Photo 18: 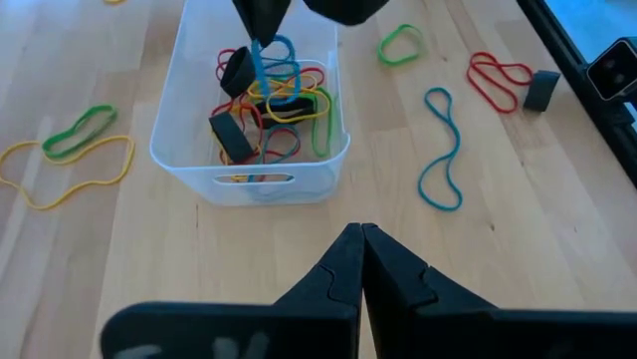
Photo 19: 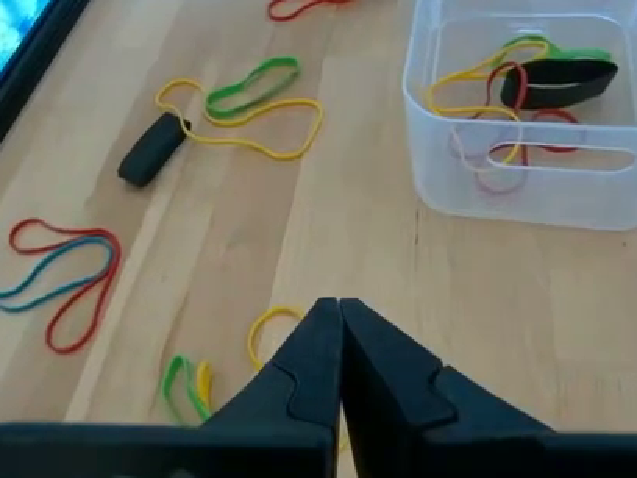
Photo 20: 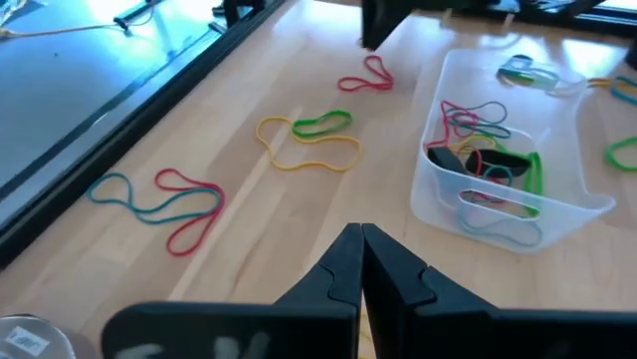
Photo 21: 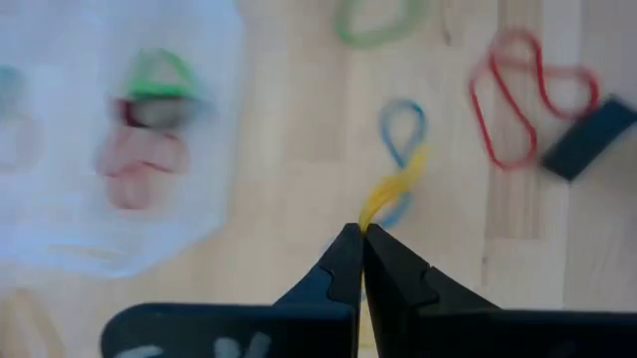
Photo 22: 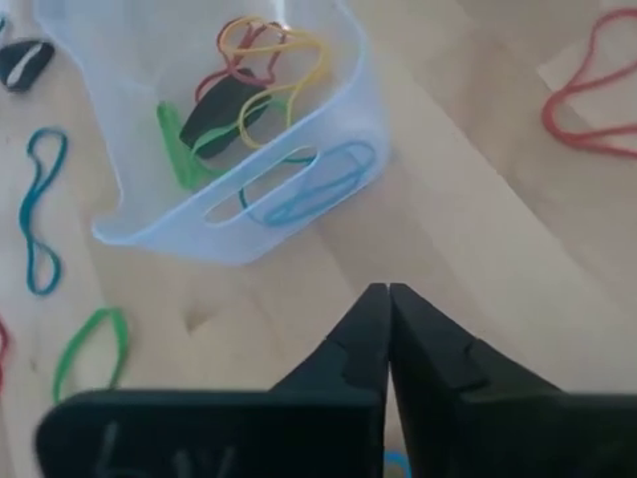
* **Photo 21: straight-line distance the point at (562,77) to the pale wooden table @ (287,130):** 178 mm
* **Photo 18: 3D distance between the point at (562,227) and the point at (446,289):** 278 mm
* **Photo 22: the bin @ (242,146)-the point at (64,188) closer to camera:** the bin @ (242,146)
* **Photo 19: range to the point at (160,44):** 407 mm
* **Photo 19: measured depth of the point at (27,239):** 315 mm
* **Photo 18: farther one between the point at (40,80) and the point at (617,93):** the point at (40,80)
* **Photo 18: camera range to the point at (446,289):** 63 mm
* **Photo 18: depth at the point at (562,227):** 272 mm
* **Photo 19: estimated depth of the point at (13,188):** 342 mm
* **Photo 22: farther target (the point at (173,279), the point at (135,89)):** the point at (135,89)
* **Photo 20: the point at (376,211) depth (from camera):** 314 mm
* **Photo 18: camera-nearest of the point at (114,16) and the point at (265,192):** the point at (265,192)
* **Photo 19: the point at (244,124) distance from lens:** 346 mm
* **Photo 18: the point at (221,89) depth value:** 347 mm
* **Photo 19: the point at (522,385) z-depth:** 238 mm
